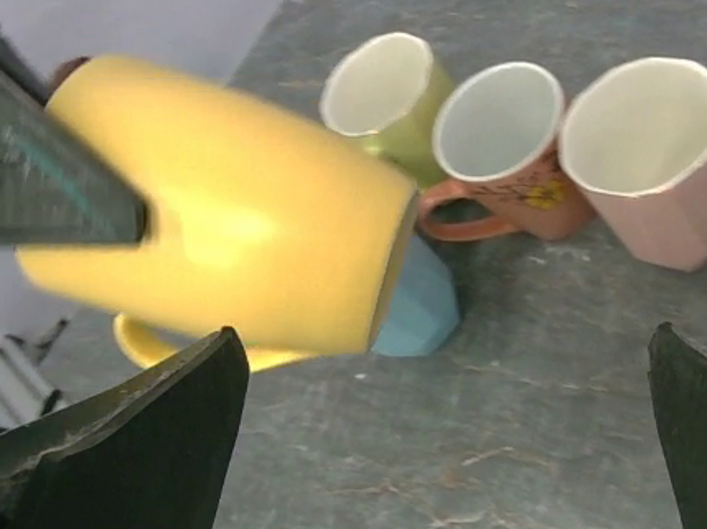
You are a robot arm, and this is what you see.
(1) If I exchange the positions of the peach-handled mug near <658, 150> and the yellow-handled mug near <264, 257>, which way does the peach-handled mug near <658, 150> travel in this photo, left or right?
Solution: left
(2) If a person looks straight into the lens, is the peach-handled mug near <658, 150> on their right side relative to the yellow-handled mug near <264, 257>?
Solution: no
